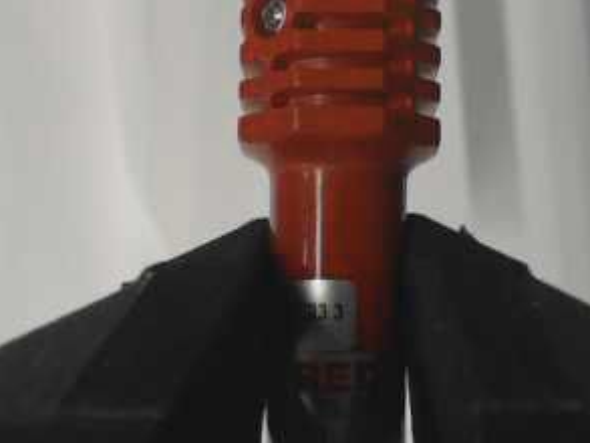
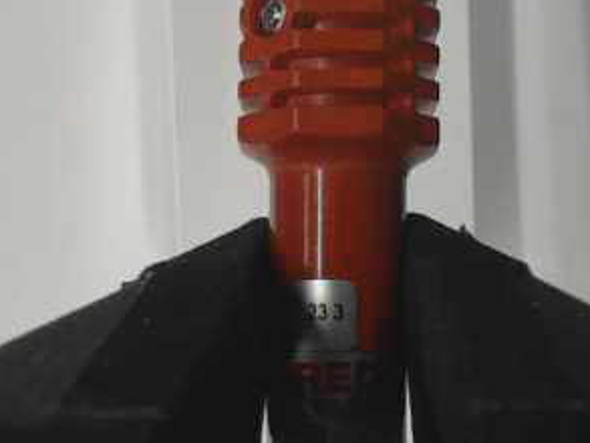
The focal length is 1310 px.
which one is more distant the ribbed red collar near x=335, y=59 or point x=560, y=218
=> I'd go with point x=560, y=218.
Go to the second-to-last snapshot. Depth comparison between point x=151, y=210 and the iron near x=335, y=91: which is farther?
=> The farther one is point x=151, y=210.
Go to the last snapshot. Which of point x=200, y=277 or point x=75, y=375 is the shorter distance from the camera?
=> Point x=75, y=375, I think.
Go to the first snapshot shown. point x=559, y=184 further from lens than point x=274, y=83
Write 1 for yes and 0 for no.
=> 1
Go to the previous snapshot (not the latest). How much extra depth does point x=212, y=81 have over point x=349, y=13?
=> Point x=212, y=81 is farther by 9.0 cm.
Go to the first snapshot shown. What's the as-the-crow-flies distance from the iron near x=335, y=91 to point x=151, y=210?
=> roughly 10.3 cm
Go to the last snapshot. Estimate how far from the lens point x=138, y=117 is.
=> It's about 25.1 cm away.
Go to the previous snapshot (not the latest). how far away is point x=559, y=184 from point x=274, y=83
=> Roughly 11.4 cm in a straight line.
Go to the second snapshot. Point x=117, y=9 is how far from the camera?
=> It's about 24.9 cm away.
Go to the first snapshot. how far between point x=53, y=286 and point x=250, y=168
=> Roughly 4.3 cm.
